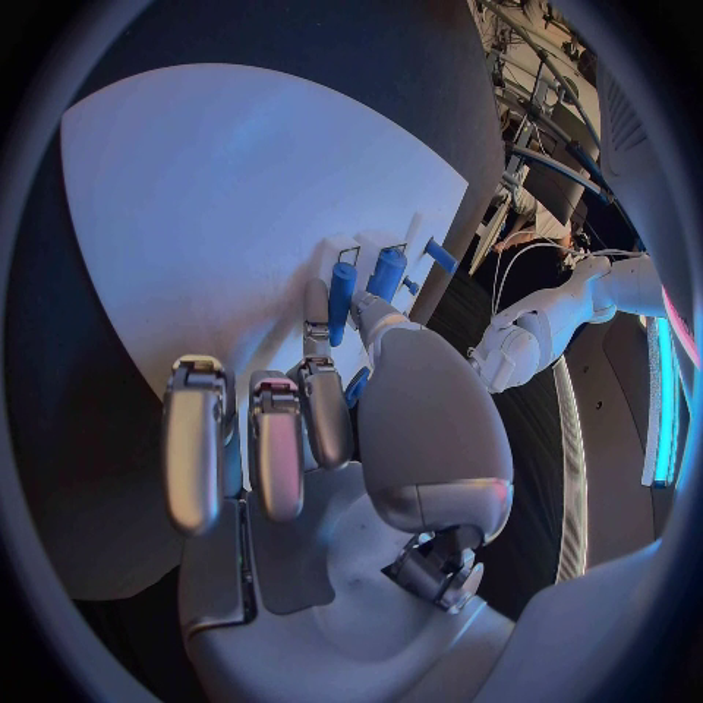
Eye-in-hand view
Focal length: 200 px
> What distance separates the spot at pixel (482, 188) from the camera? Give it in millimeters. Reply in plain English.
The spot at pixel (482, 188) lies at roughly 315 mm from the camera.
> Is the spot at pixel (454, 186) less than 400 mm from the camera? (yes/no)
Yes
> how far away is the spot at pixel (517, 432) from the camera in this shot
Give it in millimeters. Reply in plain English.
The spot at pixel (517, 432) is at a depth of 1114 mm.
> Depth-wise, which is further back, the spot at pixel (270, 191) or the spot at pixel (384, 145)? Reply in plain English.
Between the spot at pixel (270, 191) and the spot at pixel (384, 145), the object deeper in the scene is the spot at pixel (384, 145).
